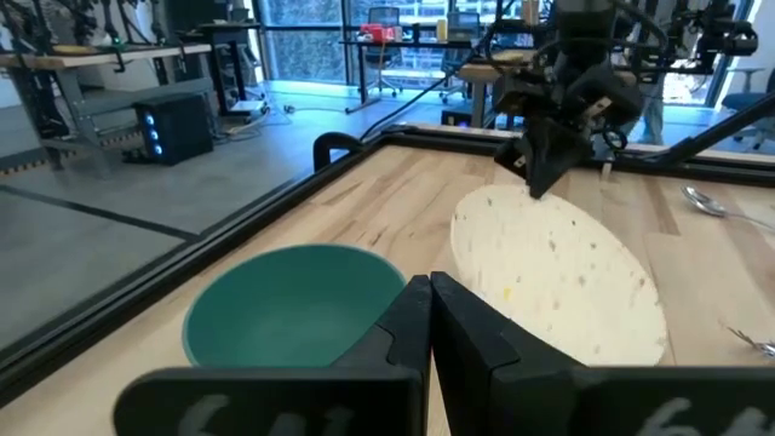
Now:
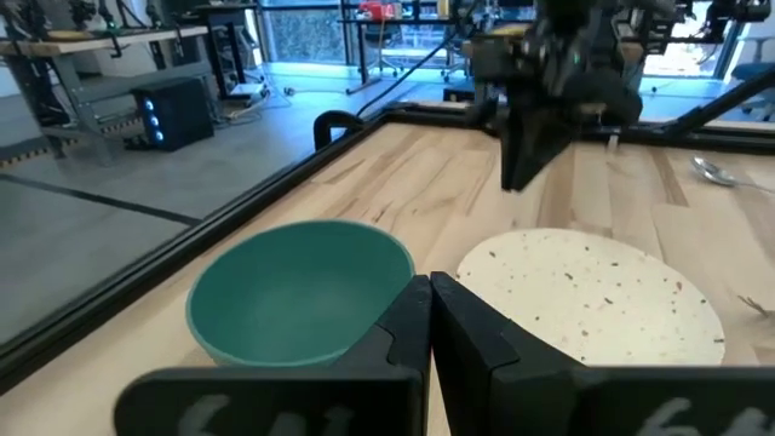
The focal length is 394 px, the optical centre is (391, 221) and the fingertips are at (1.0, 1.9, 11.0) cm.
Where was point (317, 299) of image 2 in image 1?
[313, 322]
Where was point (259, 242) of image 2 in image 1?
[258, 264]
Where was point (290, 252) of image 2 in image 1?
[287, 274]
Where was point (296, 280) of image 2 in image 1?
[292, 302]
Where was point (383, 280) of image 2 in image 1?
[376, 304]
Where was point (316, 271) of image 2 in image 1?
[312, 294]
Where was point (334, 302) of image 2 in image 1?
[328, 326]
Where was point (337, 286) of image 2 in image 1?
[332, 309]
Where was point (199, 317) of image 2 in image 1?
[196, 337]
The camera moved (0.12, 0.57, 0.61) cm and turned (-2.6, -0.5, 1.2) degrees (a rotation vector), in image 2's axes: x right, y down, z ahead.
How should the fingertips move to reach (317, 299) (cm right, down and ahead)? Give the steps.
Same point in image 1: (313, 322)
Lens distortion: small
Corrected for the turn = (313, 322) rotated by (2.6, 0.5, -1.2) degrees = (319, 305)
Parallax in y = 305 - 299 = 6 px, too small to triangulate
Depth by eye ≈ 32.0 cm
Right of the camera = (x - centre x) · depth / focal length = (317 - 391) · 32.0 / 394 = -6.0 cm
Down from the camera = (y - centre y) · depth / focal length = (299 - 221) · 32.0 / 394 = 6.3 cm
From the fingertips = (right, down, depth) - fingertips = (-6.0, 6.3, 32.0) - (1.0, 1.9, 11.0) = (-7.0, 4.4, 21.0) cm
Between the fingers? no
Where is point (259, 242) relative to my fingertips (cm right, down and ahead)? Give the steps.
Same point in image 1: (258, 264)
Lens distortion: small
Corrected for the turn = (258, 264) rotated by (2.6, 0.5, -1.2) degrees = (263, 249)
Parallax in y = 249 - 242 = 7 px, too small to triangulate
Depth by eye ≈ 31.0 cm
Right of the camera = (x - centre x) · depth / focal length = (259 - 391) · 31.0 / 394 = -10.4 cm
Down from the camera = (y - centre y) · depth / focal length = (242 - 221) · 31.0 / 394 = 1.7 cm
From the fingertips = (right, down, depth) - fingertips = (-10.4, 1.7, 31.0) - (1.0, 1.9, 11.0) = (-11.4, -0.2, 20.0) cm
Between the fingers? no
